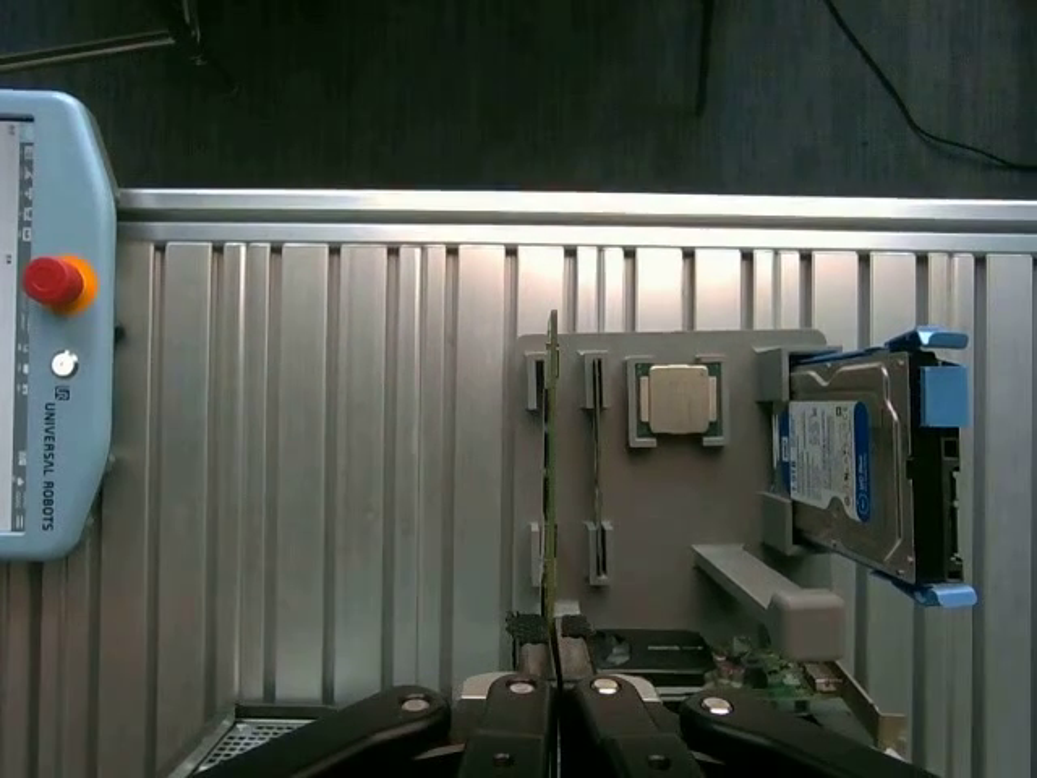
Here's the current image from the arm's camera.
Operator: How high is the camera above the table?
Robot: around 16.9 in
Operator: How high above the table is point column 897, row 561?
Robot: around 5.7 in
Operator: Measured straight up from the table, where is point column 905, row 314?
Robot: around 0.0 in
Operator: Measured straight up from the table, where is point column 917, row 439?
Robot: around 6.2 in
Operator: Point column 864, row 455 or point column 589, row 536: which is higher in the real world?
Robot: point column 864, row 455
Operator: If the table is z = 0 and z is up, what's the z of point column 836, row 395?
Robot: around 3.9 in
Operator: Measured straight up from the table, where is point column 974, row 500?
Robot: around 0.0 in
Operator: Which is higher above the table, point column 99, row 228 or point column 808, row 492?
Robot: point column 808, row 492
